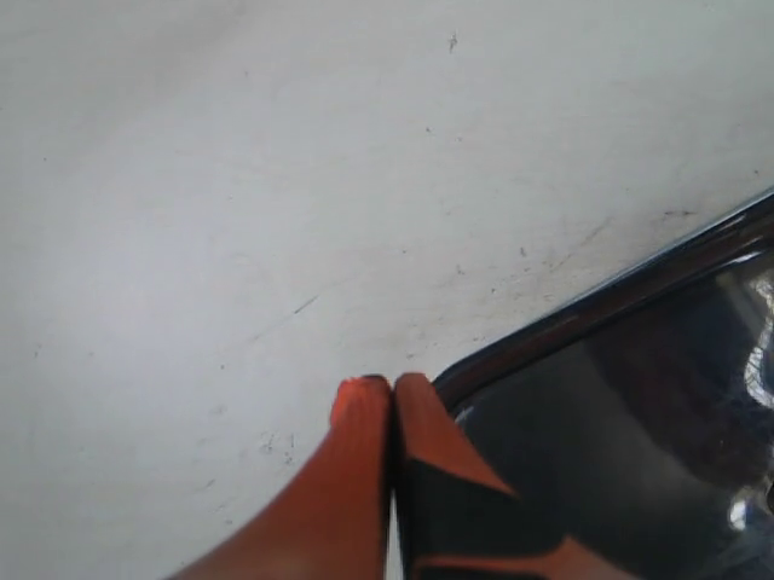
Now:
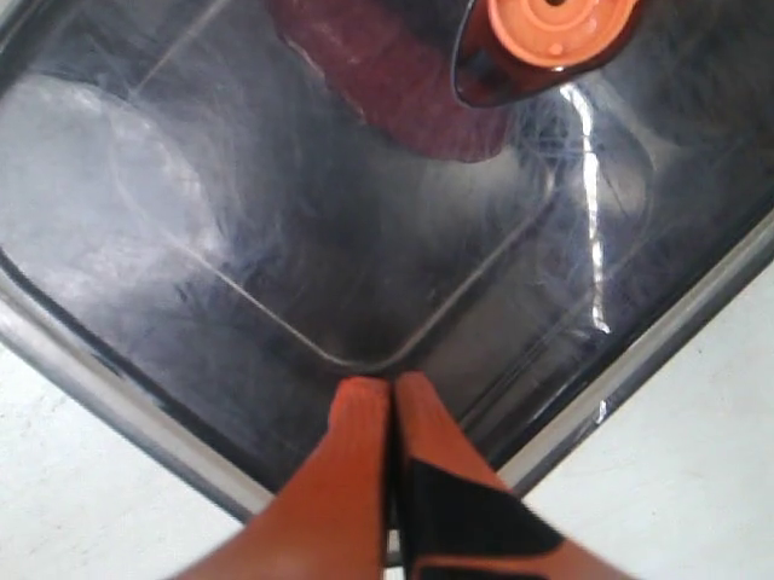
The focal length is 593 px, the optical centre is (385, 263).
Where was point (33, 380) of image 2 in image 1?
hidden
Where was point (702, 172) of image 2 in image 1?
out of view
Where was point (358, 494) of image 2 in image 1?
on the gripper
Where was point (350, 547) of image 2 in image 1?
on the gripper
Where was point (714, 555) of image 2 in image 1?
out of view
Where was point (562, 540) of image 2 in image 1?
on the gripper
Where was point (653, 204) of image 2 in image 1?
out of view
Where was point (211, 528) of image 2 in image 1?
out of view
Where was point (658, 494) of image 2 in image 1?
out of view
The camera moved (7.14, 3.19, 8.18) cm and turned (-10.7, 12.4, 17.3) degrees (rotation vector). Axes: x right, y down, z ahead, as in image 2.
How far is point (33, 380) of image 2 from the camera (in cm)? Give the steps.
Same point in image 1: hidden, so can't triangulate
Estimated depth ≈ 19.9 cm
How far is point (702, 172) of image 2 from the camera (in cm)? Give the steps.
Same point in image 1: out of view, so can't triangulate
Estimated depth ≈ 20.9 cm
